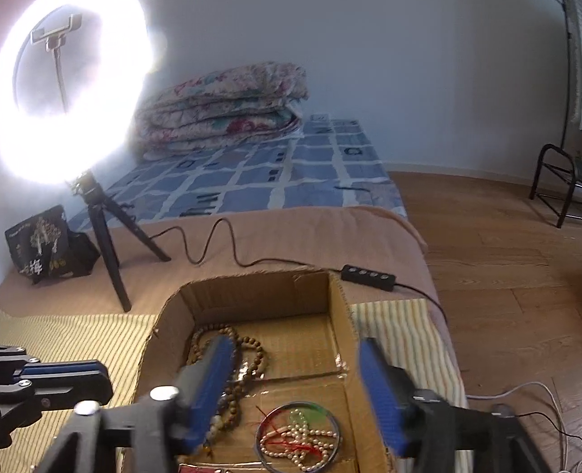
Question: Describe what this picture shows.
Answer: A gripper reaches in from the bottom of the view toward an open brown box with beads and a round dish of jewelry in it. Behind the box are a bright ring light on a black stand, a dark cable with a small controller, and a folded patterned blanket. A wooden floor and a pale wall are also in view.

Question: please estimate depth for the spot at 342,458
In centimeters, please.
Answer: about 16.1 cm

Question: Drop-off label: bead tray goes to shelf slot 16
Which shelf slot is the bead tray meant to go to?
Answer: The bead tray is meant to go to shelf slot 16.

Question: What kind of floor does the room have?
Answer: The room has a brown wooden floor.

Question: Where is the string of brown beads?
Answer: The brown beads are inside the open brown box.

